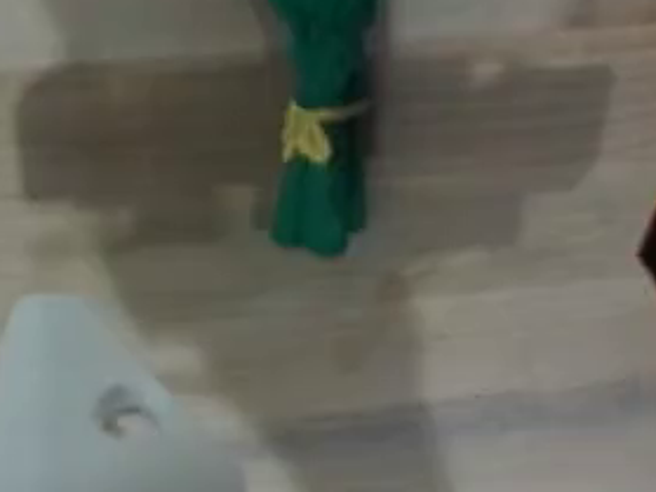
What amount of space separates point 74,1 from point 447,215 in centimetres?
13.6

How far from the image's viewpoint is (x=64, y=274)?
0.866 feet

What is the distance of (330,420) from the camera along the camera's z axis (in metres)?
0.310

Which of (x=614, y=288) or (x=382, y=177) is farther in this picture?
(x=614, y=288)

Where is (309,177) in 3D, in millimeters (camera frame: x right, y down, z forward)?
(-6, -20, 248)

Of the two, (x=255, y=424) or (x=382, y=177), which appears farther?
(x=255, y=424)

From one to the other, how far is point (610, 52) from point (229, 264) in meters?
0.136

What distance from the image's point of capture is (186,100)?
0.248 meters

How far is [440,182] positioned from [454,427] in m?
0.098

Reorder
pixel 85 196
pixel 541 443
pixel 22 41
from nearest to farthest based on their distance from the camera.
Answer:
pixel 22 41, pixel 85 196, pixel 541 443

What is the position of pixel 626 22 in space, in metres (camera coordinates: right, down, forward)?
(0.090, -0.068, 0.271)

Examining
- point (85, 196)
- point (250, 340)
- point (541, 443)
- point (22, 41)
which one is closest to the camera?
point (22, 41)

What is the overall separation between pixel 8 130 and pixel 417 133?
12.5cm

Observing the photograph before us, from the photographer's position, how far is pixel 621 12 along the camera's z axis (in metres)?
0.269

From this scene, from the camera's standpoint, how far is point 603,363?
0.327 metres

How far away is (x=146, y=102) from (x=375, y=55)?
0.228 ft

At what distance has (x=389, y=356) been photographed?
0.305 m

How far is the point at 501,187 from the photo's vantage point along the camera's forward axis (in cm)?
28.7

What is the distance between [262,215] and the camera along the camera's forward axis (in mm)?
270

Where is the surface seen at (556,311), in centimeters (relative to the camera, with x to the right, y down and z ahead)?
(8.0, 2.3, 31.3)

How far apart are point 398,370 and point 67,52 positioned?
157 millimetres

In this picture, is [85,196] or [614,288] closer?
[85,196]

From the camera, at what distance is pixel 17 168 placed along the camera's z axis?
0.807ft
